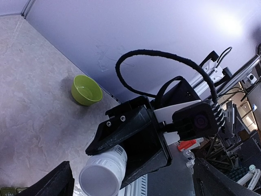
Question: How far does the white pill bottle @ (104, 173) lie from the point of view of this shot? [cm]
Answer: 8.4 cm

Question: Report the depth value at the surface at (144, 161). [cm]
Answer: 13.6 cm

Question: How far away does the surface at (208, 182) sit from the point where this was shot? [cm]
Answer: 7.1 cm

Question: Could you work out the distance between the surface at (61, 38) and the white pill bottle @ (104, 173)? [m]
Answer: 0.688 m

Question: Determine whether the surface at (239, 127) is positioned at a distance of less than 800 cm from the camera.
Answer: Yes

